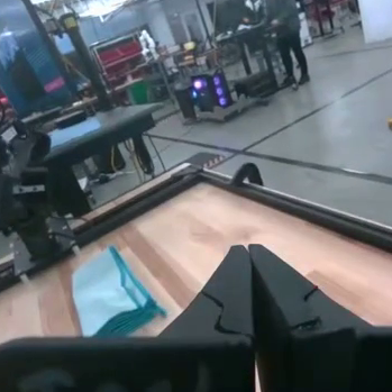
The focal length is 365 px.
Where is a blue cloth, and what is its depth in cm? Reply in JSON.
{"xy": [117, 288], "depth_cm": 53.7}
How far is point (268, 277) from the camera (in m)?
0.080
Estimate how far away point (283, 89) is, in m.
5.232
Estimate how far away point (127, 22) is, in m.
4.949
